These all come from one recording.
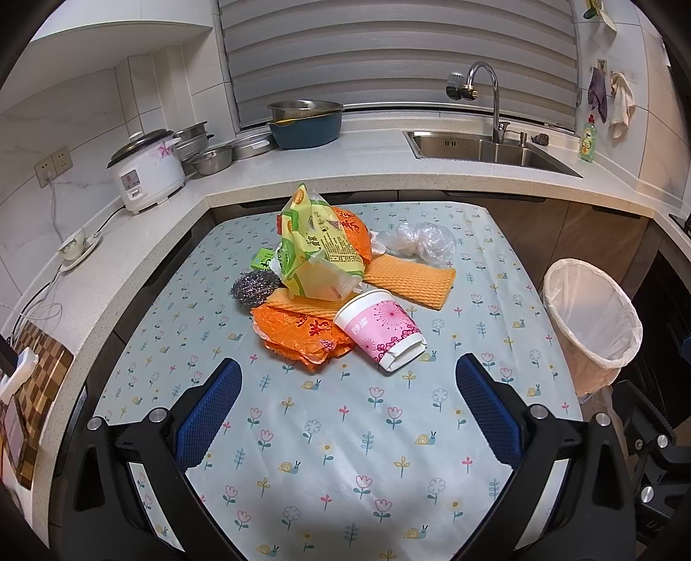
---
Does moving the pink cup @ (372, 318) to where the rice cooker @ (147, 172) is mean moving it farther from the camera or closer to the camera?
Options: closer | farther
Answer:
farther
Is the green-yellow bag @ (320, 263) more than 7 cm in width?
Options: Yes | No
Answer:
Yes
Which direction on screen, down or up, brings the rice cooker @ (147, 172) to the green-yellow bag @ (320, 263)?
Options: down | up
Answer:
down
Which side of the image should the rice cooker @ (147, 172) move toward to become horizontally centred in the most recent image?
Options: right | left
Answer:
right
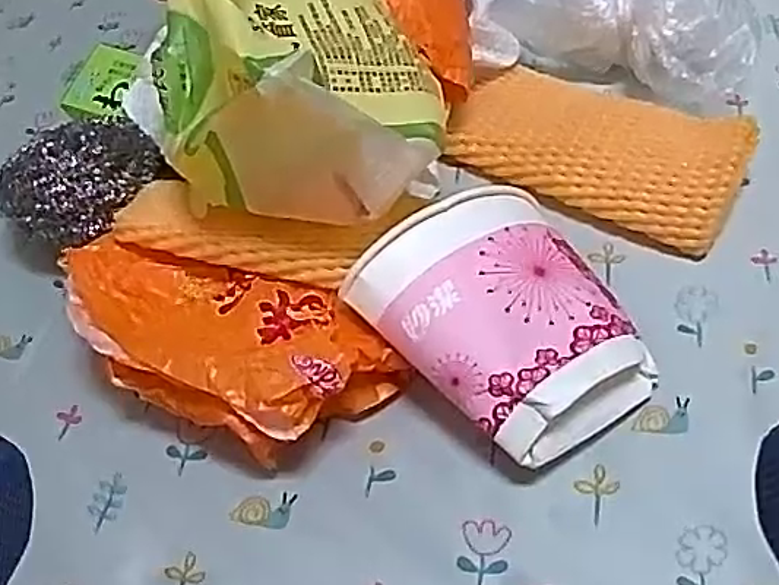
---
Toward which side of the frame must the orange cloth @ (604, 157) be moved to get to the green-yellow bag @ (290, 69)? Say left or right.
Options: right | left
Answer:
left
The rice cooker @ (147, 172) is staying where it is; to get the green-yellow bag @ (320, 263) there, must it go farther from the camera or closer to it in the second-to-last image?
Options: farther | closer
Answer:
farther
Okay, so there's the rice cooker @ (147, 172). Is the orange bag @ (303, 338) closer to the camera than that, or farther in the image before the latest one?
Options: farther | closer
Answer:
closer
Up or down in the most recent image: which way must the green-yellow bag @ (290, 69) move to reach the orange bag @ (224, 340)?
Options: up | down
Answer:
down
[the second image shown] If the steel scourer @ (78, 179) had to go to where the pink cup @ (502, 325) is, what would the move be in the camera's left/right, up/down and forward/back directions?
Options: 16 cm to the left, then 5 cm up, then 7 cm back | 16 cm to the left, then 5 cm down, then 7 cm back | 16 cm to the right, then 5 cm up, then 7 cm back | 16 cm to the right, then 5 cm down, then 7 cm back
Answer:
16 cm to the right, then 5 cm down, then 7 cm back
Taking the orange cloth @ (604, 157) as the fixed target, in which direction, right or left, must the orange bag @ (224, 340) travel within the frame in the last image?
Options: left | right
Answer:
right
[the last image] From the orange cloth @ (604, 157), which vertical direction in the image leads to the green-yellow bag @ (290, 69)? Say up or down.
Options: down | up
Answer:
up
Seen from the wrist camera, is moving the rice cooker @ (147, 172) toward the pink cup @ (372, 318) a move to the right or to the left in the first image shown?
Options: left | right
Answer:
right
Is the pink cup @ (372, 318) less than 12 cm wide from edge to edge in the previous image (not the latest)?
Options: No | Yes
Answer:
Yes
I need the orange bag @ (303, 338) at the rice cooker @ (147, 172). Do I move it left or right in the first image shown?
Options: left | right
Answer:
left
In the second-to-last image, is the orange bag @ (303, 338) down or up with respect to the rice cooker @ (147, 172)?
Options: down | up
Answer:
down
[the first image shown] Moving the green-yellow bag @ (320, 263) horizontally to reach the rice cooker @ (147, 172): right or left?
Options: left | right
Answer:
left
